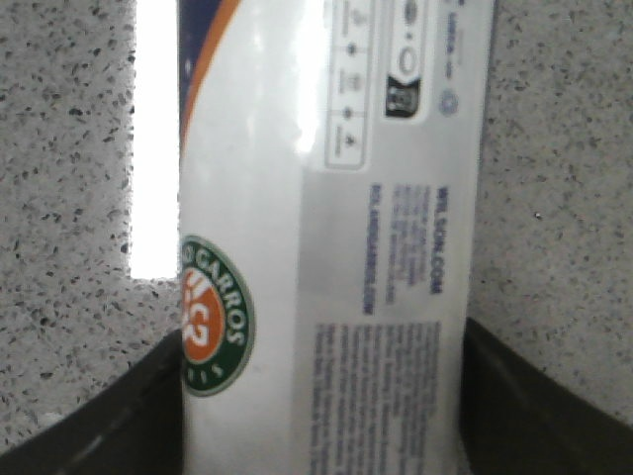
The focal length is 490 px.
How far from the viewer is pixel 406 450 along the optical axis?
9.1 centimetres

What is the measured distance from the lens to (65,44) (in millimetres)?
156

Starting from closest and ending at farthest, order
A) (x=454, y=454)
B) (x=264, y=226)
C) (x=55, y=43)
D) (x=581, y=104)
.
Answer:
1. (x=454, y=454)
2. (x=264, y=226)
3. (x=55, y=43)
4. (x=581, y=104)

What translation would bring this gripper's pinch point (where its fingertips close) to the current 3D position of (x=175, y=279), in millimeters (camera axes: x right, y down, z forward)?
(-49, -14, 46)

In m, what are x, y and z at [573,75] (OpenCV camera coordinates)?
(0.093, -0.054, 0.176)

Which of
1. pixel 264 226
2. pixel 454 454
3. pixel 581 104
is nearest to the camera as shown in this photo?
pixel 454 454

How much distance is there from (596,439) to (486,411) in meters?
0.015

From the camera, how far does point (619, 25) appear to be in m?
0.178

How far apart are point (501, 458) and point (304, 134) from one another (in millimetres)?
58

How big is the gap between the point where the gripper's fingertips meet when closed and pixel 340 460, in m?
0.028

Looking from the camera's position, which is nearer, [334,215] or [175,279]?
[334,215]

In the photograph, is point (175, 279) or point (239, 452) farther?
point (175, 279)

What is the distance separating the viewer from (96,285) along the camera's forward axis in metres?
0.159

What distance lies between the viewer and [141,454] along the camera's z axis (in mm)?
66

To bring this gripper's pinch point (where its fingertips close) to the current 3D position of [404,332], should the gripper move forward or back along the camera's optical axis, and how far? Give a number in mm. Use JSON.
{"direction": "back", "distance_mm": 24}

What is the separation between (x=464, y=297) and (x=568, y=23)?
129mm

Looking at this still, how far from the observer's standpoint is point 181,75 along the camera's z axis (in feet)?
0.293

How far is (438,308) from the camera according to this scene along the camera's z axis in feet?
0.314

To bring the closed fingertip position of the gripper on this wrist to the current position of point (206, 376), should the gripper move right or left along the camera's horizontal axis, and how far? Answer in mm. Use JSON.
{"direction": "left", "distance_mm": 23}

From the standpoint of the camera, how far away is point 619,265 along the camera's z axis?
180 millimetres

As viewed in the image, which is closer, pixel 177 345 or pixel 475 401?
pixel 475 401

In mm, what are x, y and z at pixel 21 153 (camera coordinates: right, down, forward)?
(-93, -23, 156)

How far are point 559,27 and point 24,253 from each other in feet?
0.648

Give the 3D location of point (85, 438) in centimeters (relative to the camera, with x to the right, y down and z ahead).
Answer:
(-3.5, 3.3, 7.6)

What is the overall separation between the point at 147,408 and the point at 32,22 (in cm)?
13.2

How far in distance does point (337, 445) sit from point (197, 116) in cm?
6.5

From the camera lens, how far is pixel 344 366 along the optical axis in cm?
8.9
